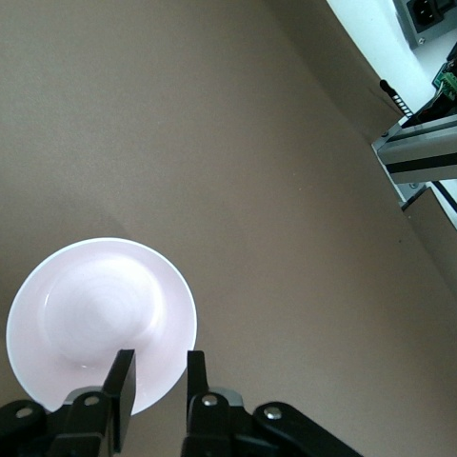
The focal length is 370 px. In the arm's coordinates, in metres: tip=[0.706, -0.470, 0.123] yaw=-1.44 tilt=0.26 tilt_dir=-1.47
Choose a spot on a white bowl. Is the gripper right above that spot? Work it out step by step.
White bowl: pixel (106, 295)
Going straight down, the gripper lands at: (128, 299)
Gap right in the picture ≈ -0.017 m
Gap up in the picture ≈ 0.004 m
Picture right, in the arm's axes = (cos(yaw), sin(yaw)) = (cos(-1.44), sin(-1.44)) = (0.130, -0.991)
Picture up, in the arm's axes = (-sin(yaw), cos(yaw)) = (0.991, 0.130)
Move = gap right × picture right + gap up × picture up = -0.017 × (0.130, -0.991) + 0.004 × (0.991, 0.130) = (0.002, 0.017) m
New position = tip + move = (0.706, -0.470) + (0.002, 0.017) = (0.708, -0.453) m
Length of the move = √(0.002² + 0.017²) = 0.017 m
Lined up (within 0.02 m)? 0.017 < 0.02, so yes
